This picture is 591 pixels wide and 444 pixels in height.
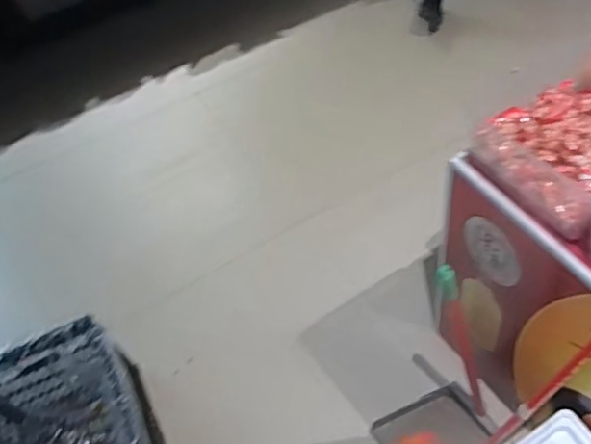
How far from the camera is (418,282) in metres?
1.688

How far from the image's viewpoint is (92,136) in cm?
215.6

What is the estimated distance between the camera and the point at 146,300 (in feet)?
5.913

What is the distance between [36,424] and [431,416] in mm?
977

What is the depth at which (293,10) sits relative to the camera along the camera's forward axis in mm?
2827

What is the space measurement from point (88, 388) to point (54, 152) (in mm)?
869

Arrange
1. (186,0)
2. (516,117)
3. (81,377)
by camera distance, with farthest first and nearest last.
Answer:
(186,0) → (81,377) → (516,117)

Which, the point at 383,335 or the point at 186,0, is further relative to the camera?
the point at 186,0

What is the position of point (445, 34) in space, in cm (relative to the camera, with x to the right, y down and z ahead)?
(65.3, -79.2, 254.0)

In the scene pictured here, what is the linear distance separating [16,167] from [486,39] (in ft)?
6.203

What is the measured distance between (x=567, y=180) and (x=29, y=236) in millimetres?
1520

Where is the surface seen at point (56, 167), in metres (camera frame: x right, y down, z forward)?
(-0.726, -0.156, 2.024)

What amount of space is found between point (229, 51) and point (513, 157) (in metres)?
1.857

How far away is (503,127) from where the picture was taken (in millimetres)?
1057

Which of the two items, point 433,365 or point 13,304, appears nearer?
point 433,365

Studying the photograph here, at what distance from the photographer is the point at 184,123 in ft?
7.328

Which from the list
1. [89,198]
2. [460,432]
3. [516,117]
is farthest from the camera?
[89,198]

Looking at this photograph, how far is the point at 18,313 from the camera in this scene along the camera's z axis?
5.805 feet

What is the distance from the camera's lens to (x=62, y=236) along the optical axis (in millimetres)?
1862

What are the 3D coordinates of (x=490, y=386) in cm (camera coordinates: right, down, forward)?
(46.8, 39.4, 131.0)

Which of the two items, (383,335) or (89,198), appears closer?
(383,335)

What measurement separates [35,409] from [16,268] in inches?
18.99

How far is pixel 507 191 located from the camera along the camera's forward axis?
1.032 metres
